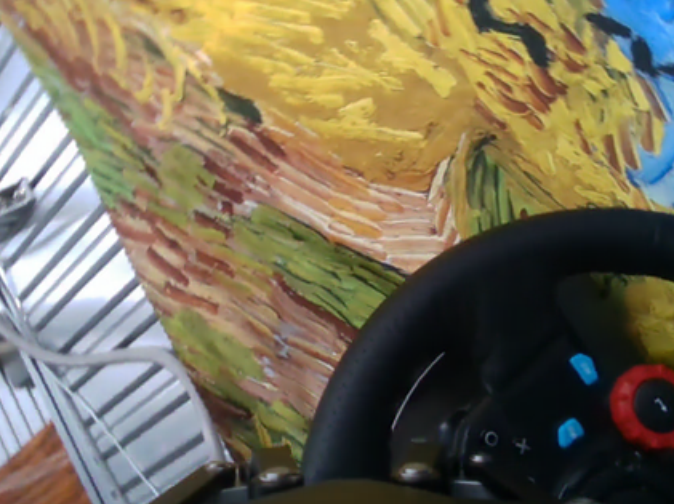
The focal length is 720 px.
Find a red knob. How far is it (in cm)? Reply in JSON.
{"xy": [653, 412], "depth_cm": 29.6}
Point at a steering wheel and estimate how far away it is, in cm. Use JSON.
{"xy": [469, 311], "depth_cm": 29.5}
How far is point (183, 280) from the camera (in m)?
0.636
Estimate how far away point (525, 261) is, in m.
0.300
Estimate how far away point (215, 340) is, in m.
0.620
